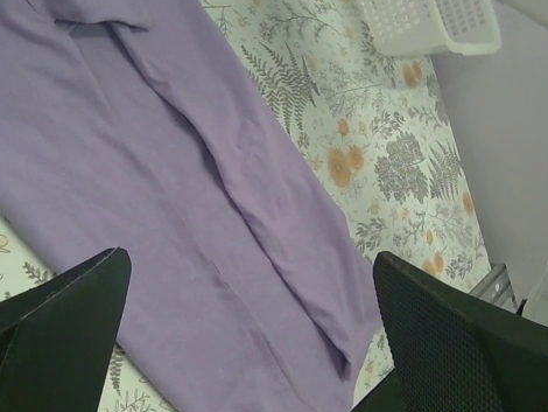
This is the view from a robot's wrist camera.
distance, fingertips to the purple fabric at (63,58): 22.8 centimeters
